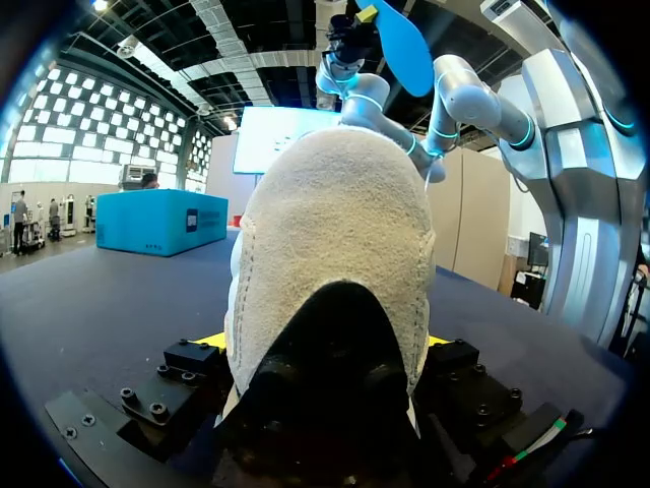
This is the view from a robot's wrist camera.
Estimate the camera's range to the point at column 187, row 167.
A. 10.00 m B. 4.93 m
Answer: B
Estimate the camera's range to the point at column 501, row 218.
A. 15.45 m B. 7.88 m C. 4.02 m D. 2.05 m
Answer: D
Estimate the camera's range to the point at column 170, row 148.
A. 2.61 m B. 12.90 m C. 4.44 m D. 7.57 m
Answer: C
